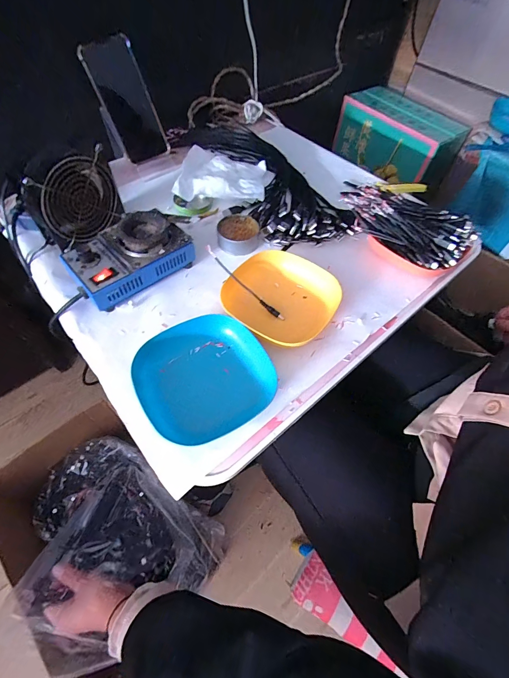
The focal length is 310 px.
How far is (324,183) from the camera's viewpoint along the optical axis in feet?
1.973

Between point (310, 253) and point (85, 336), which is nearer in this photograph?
point (85, 336)

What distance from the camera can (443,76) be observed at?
82.4 cm

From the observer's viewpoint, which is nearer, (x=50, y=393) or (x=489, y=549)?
(x=489, y=549)

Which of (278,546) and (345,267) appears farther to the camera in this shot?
(278,546)

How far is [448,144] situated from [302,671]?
1.069 metres

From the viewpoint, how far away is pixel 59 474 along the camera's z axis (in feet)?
2.218

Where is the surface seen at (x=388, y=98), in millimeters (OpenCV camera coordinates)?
(398, -712, 933)

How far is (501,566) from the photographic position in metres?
0.168

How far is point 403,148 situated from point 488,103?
207 mm

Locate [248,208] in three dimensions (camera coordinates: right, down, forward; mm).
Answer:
(-10, -221, 533)

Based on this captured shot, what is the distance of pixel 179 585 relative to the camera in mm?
446

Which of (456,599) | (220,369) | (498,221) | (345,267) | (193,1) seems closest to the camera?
(456,599)

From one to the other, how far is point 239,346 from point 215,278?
5.33 inches

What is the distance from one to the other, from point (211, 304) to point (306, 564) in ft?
1.375

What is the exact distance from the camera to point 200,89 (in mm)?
635

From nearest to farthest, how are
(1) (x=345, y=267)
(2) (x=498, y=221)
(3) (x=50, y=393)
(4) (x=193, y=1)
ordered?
(1) (x=345, y=267) → (4) (x=193, y=1) → (2) (x=498, y=221) → (3) (x=50, y=393)

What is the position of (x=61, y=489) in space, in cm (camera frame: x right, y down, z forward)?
(-40.5, 31.6, 66.1)

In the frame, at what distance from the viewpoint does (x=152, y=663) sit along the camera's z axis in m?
0.291

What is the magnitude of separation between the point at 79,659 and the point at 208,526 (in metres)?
0.210

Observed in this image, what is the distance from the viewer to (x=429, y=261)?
436 millimetres

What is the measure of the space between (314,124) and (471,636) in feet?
3.357

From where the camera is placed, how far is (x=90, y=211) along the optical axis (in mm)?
456
